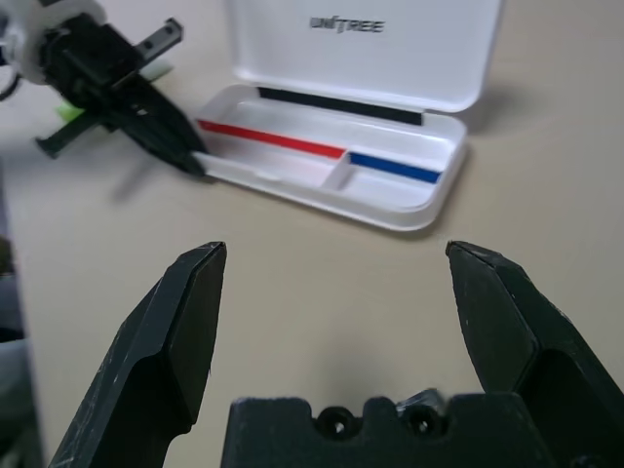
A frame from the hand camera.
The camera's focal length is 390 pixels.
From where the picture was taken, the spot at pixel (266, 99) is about 314 mm away.
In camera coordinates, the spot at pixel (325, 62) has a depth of 276 mm.
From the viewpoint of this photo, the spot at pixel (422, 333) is 175 mm away.
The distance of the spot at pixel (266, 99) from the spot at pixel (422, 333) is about 226 mm.
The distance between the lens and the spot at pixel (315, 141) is 267 mm.
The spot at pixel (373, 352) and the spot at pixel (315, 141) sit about 151 mm from each other.
